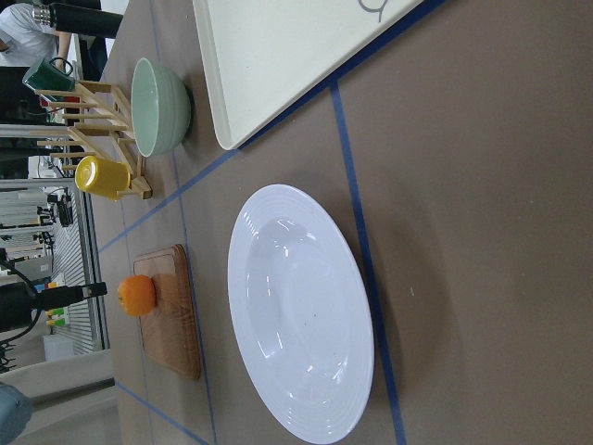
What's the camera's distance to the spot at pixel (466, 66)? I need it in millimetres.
250 millimetres.
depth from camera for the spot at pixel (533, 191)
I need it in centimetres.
22.6 centimetres.
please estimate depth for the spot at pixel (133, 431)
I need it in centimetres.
109.8 centimetres.
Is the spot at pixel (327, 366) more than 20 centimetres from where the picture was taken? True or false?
True.
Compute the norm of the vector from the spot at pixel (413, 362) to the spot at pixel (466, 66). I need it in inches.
7.9 inches.
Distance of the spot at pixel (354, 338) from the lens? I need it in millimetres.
310 millimetres.
